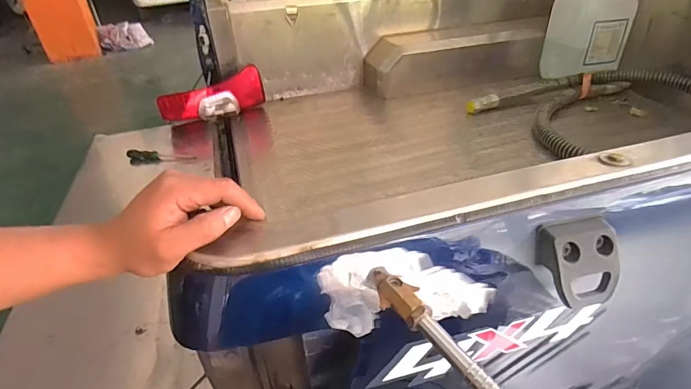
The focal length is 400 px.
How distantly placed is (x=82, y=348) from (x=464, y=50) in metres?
1.683

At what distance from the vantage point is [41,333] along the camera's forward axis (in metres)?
0.820

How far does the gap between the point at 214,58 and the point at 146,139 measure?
1.426 feet

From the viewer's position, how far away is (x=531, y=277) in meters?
0.431

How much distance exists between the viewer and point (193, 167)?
144.7 centimetres

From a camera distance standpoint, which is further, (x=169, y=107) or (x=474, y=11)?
(x=474, y=11)

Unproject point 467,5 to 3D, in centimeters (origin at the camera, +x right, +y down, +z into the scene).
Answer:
(63.2, -98.1, 209.4)

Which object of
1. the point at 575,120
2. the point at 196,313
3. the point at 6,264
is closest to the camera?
the point at 6,264

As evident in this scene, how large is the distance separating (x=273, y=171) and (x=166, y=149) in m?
0.587

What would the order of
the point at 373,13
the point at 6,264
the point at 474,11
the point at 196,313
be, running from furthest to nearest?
the point at 474,11 → the point at 373,13 → the point at 196,313 → the point at 6,264

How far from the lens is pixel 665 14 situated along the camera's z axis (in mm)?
1583

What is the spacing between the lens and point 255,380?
60.2 cm

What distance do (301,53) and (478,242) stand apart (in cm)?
158.8

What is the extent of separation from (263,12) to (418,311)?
1575mm

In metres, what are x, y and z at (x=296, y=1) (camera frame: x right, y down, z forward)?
(-0.201, -0.784, 1.642)

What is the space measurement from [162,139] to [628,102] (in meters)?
1.894

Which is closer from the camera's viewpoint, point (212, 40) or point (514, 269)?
point (514, 269)

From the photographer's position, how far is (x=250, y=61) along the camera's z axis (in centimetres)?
172.4

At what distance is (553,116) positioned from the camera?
61.84 inches

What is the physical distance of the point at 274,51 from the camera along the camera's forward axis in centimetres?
174.1

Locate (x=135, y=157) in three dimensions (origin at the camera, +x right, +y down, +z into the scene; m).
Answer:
(-0.778, -0.137, 1.498)

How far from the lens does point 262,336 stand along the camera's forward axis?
0.373 m

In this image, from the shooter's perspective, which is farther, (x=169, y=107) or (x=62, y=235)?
(x=169, y=107)
